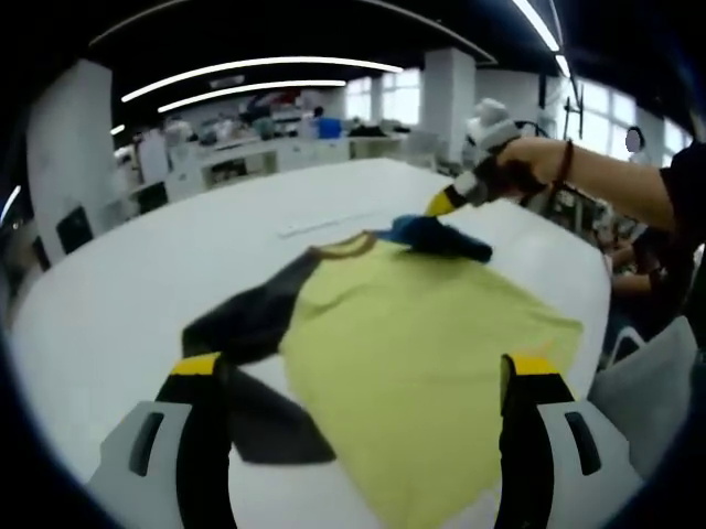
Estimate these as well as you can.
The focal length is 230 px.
> What's the camera-distance offset of the point at <435, 108> beyond the T-shirt at <425, 353>?
About 3.46 m further away.
> Estimate the camera's range to the point at <307, 179>.
Roughly 0.85 m from the viewpoint.
> Which has the larger distance to the camera, the point at <448, 451> or the point at <292, 154>?
Farther: the point at <292, 154>
> Measure the point at <392, 97> to the T-shirt at <425, 353>, straight line.
Roughly 6.25 m in a straight line.
> Checking: how far is the point at <337, 88> from my camera right now?
Maybe 5.43 m.
> Which sits in front relative to the camera, the point at <392, 97> or the point at <503, 324>?
Going with the point at <503, 324>.
